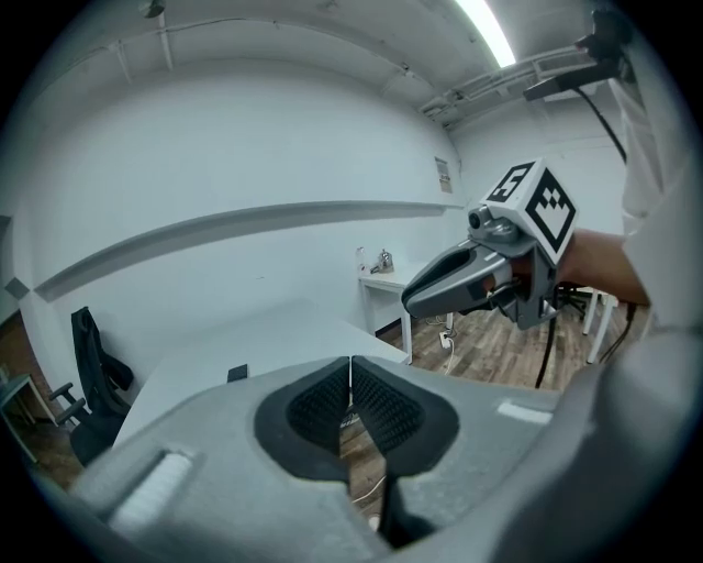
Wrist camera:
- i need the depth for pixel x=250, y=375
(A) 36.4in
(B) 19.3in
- B
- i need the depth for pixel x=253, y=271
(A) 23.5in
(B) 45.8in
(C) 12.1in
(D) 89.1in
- B
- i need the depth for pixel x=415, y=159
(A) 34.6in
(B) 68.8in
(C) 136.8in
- B
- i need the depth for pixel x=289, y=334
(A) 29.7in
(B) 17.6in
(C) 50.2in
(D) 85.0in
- A
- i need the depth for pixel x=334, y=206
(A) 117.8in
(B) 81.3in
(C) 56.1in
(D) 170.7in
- C
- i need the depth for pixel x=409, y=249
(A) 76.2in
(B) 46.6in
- A
